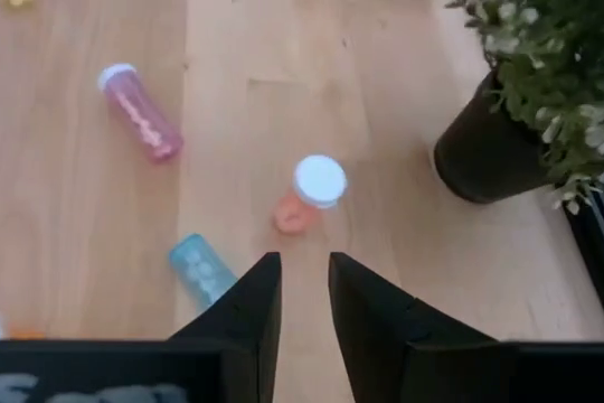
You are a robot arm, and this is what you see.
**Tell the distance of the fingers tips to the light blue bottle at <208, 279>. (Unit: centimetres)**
Around 9.6 centimetres, I'd say.

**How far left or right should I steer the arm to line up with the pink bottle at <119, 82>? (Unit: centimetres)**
From here, 10.4 centimetres to the left.

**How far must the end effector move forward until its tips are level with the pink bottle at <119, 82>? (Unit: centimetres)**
Something like 14.0 centimetres.

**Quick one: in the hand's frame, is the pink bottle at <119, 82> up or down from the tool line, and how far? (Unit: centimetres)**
It's 4.8 centimetres up in the gripper's frame.

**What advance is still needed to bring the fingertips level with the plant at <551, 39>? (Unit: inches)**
Approximately 2.5 inches.

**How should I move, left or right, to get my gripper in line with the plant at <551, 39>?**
That's right.

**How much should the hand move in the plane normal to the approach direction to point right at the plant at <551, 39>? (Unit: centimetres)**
Move the gripper 10.3 centimetres to the right and 6.7 centimetres up.

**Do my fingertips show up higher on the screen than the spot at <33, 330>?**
Yes.

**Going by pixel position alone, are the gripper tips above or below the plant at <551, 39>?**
In the photo, the gripper tips are below the plant at <551, 39>.

